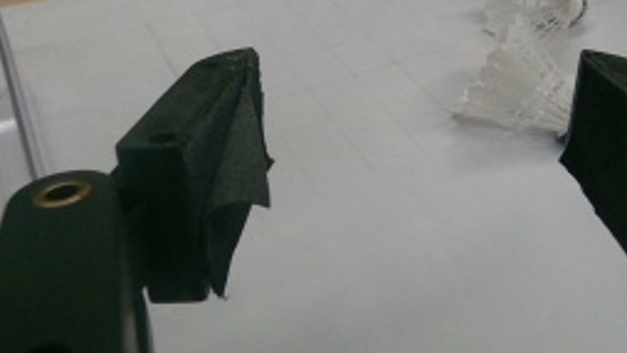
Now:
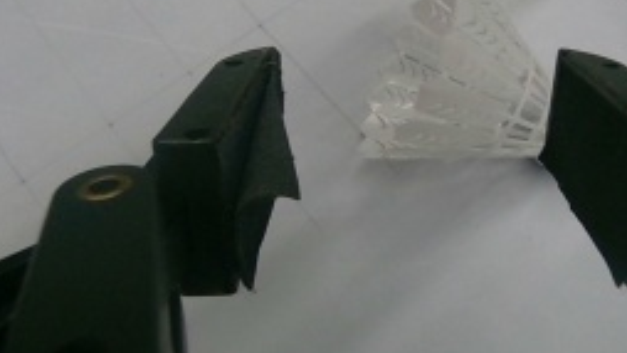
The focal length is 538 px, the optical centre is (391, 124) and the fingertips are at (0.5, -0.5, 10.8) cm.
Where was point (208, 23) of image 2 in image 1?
[366, 57]
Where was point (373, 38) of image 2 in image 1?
[462, 77]
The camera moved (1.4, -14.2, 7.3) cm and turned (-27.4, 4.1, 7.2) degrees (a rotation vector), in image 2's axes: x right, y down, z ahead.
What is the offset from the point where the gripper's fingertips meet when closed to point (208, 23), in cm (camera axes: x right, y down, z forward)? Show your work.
Match in image 1: (366, 57)
Lens distortion: small
Corrected for the turn = (366, 57) rotated by (27.4, -4.1, -7.2) degrees = (289, -239)
Disparity in y = -239 − 23 = -262 px
Pixels from centre = -239 − 124 = -363 px
Depth = (focal length × move down − pixels from centre × move ahead) ÷ disparity = (538 × (-14.2) − (-363) × 7.3) ÷ (-262) = (-7639.6 − (-2649.9)) ÷ (-262) = -4989.7 ÷ (-262) = 19.0 cm
Right of the camera = (x − centre x) × depth ÷ focal length = (208 − 391) × 19.0 ÷ 538 = -6.5 cm
Down from the camera = (y − centre y) × depth ÷ focal length = (23 − 124) × 19.0 ÷ 538 = -3.6 cm
From the fingertips = (right, down, depth) − fingertips = (-6.5, -3.6, 19.0) − (0.5, -0.5, 10.8) = (-7.0, -3.1, 8.2) cm
If I closed now, would that point be between the fingertips? no
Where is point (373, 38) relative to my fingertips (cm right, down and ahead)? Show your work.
Match in image 1: (462, 77)
Lens distortion: small
Corrected for the turn = (462, 77) rotated by (27.4, -4.1, -7.2) degrees = (406, -224)
Disparity in y = -224 − 38 = -262 px
Pixels from centre = -224 − 124 = -348 px
Depth = (focal length × move down − pixels from centre × move ahead) ÷ disparity = (538 × (-14.2) − (-348) × 7.3) ÷ (-262) = (-7639.6 − (-2540.4)) ÷ (-262) = -5099.2 ÷ (-262) = 19.5 cm
Right of the camera = (x − centre x) × depth ÷ focal length = (373 − 391) × 19.5 ÷ 538 = -0.7 cm
Down from the camera = (y − centre y) × depth ÷ focal length = (38 − 124) × 19.5 ÷ 538 = -3.1 cm
From the fingertips = (right, down, depth) − fingertips = (-0.7, -3.1, 19.5) − (0.5, -0.5, 10.8) = (-1.2, -2.6, 8.7) cm
If I closed now, would that point be between the fingertips? no
